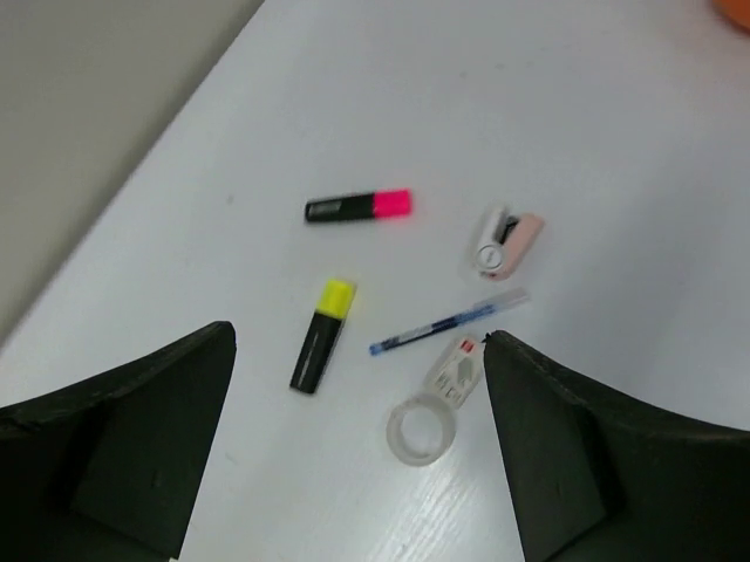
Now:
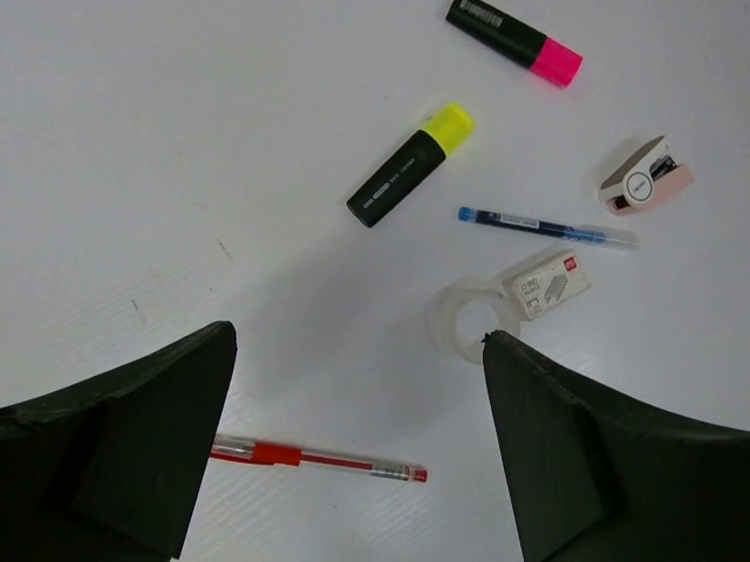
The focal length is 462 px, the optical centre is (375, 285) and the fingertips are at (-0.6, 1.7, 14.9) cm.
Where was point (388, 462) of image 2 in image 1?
out of view
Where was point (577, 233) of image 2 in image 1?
[467, 316]
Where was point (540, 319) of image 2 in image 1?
[464, 404]
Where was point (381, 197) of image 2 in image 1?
[307, 371]
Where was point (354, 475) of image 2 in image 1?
out of view
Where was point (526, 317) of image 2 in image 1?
[452, 407]
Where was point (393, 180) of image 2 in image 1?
[310, 355]
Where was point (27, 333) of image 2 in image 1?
out of view
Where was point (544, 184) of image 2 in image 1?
[427, 292]
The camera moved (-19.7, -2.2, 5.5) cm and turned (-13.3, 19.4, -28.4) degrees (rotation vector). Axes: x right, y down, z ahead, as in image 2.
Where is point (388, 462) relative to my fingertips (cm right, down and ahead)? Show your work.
Match in image 1: out of view, so can't triangulate
Estimated depth ≈ 30.2 cm
Right of the camera = (x − centre x) × depth ÷ focal length = (388 − 375) × 30.2 ÷ 462 = 0.8 cm
Down from the camera = (y − centre y) × depth ÷ focal length = (462 − 285) × 30.2 ÷ 462 = 11.6 cm
From the fingertips = (right, down, depth) − fingertips = (0.8, 11.6, 30.2) − (-0.6, 1.7, 14.9) = (1.4, 9.9, 15.3) cm
Would the fingertips close on that exact spot? no
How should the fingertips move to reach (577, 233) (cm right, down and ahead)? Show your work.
Match in image 1: (467, 316)
Lens distortion: small
Corrected for the turn = (467, 316) rotated by (13.3, -19.4, 28.4) degrees = (315, 213)
Disparity in x = 315 − 577 = -262 px
Pixels from centre = 315 − 375 = -60 px
Depth = (focal length × move right − pixels from centre × move ahead) ÷ disparity = (462 × (-19.7) − (-60) × 5.5) ÷ (-262) = (-9101.4 − (-330)) ÷ (-262) = -8771.4 ÷ (-262) = 33.5 cm
Right of the camera ≈ 14.8 cm
Down from the camera ≈ -3.8 cm
From the fingertips = (right, down, depth) − fingertips = (14.8, -3.8, 33.5) − (-0.6, 1.7, 14.9) = (15.4, -5.5, 18.6) cm
Would the fingertips close on that exact spot? no
